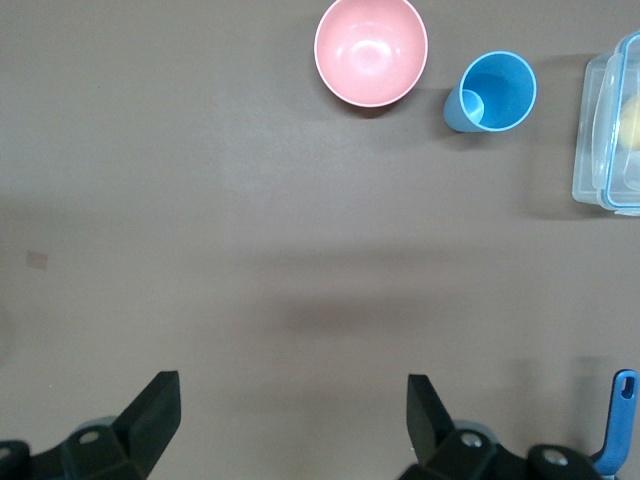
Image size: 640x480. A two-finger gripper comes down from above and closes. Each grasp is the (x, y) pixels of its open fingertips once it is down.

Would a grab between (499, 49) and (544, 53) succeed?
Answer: No

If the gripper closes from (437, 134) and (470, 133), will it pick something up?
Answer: No

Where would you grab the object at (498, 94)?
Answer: [[462, 137], [466, 58]]

